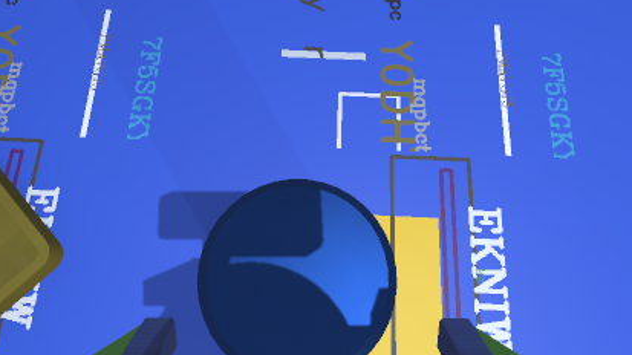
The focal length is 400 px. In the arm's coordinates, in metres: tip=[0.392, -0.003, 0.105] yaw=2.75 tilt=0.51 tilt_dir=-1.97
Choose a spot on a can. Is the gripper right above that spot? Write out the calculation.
Can: pixel (297, 280)
Spot straight below the gripper: (305, 318)
Offset right in the picture ≈ -0.003 m
Offset up in the picture ≈ 0.013 m
Picture right, in the arm's axes = (cos(yaw), sin(yaw)) = (cos(2.75), sin(2.75)) = (-0.924, 0.382)
Picture up, in the arm's axes = (-sin(yaw), cos(yaw)) = (-0.382, -0.924)
Move = offset right × picture right + offset up × picture up = -0.003 × (-0.924, 0.382) + 0.013 × (-0.382, -0.924) = (-0.002, -0.013) m
Target = tip + move = (0.392, -0.003) + (-0.002, -0.013) = (0.390, -0.016) m
Distance to move = √((-0.002)² + (-0.013)²) = 0.013 m
Lined up (within 0.02 m)? 0.013 < 0.02, so yes
